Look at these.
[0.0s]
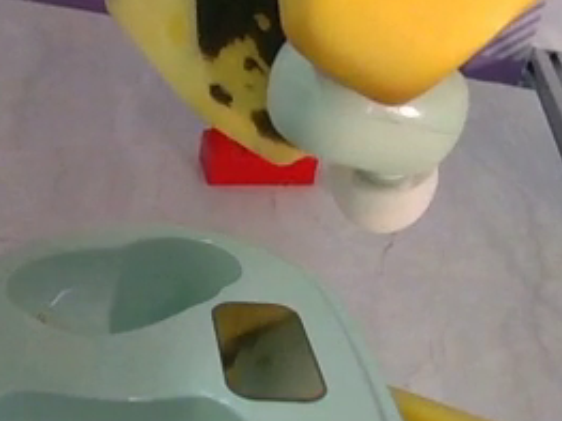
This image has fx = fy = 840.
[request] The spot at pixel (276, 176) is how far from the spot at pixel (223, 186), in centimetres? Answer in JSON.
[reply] {"estimate_cm": 3.2}
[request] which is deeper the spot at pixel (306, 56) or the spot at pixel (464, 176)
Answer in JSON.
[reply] {"estimate": "spot at pixel (464, 176)"}
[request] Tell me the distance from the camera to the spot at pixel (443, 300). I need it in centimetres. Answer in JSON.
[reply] {"estimate_cm": 44.5}
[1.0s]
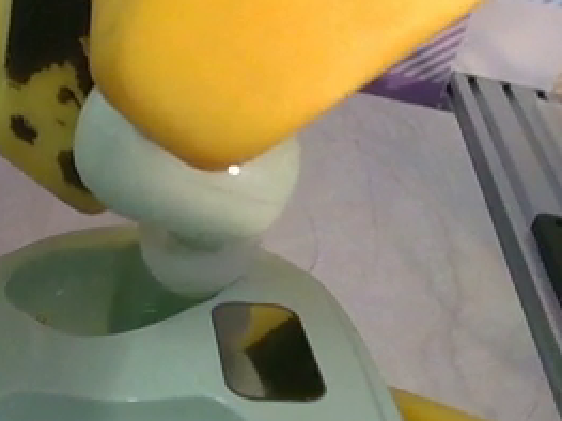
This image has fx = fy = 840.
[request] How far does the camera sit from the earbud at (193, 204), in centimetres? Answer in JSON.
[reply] {"estimate_cm": 7.1}
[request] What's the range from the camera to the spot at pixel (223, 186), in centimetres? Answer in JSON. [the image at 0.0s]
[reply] {"estimate_cm": 48.9}
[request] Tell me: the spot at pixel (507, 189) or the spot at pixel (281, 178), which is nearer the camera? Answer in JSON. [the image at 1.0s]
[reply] {"estimate": "spot at pixel (281, 178)"}
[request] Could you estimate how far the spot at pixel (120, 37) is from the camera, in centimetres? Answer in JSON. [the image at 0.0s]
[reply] {"estimate_cm": 62.7}
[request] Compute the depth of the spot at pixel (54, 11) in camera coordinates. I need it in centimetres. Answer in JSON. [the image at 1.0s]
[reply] {"estimate_cm": 7.8}
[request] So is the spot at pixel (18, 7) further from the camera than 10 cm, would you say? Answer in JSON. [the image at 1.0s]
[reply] {"estimate": false}
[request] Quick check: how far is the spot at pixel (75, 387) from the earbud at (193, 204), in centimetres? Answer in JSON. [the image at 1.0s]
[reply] {"estimate_cm": 1.8}
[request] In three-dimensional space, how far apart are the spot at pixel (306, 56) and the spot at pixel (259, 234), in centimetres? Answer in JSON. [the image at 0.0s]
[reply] {"estimate_cm": 38.2}
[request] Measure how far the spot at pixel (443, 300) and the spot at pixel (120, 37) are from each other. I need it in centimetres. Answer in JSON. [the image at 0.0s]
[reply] {"estimate_cm": 32.4}
